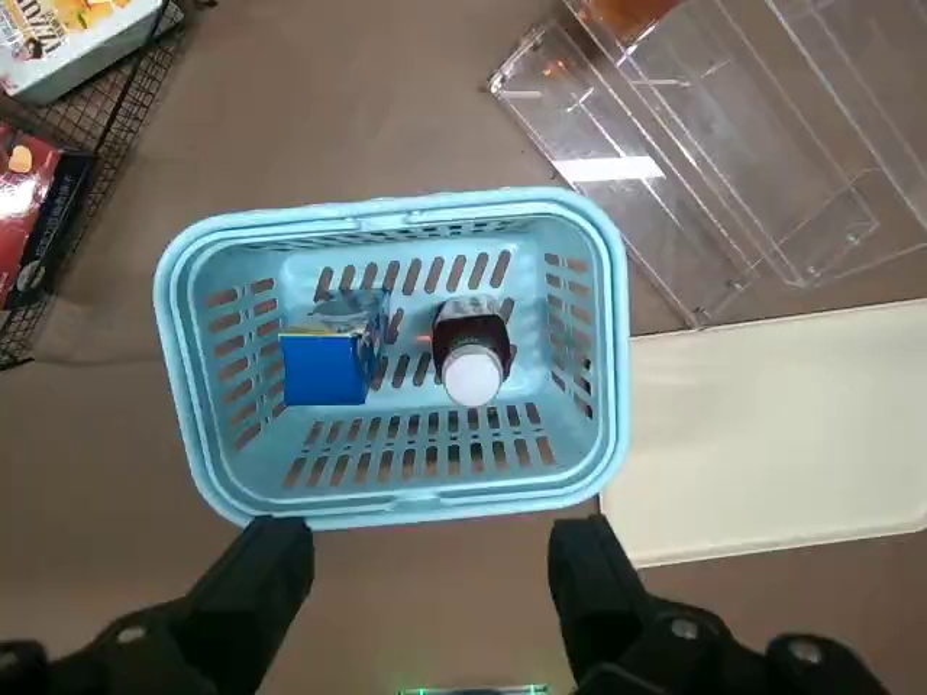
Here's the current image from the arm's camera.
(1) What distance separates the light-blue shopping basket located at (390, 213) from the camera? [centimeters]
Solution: About 37.4 centimeters
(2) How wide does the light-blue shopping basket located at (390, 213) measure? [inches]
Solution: About 12.6 inches
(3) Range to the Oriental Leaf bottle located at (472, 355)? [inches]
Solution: About 14.5 inches
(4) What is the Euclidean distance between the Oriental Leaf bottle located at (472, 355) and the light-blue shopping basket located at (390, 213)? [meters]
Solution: About 0.110 meters
